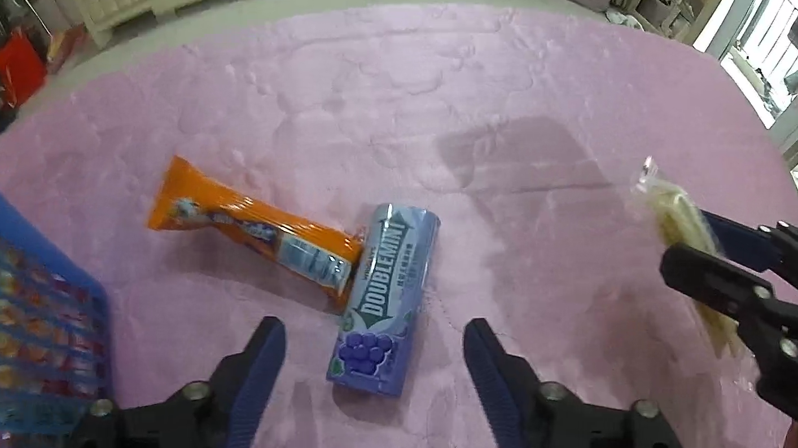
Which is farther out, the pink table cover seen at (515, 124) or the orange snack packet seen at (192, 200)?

the pink table cover

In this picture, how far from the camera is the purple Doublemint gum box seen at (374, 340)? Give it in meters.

0.126 meters

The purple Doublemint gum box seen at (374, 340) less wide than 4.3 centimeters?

yep

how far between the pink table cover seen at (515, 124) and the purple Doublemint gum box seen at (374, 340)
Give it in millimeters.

154 millimeters

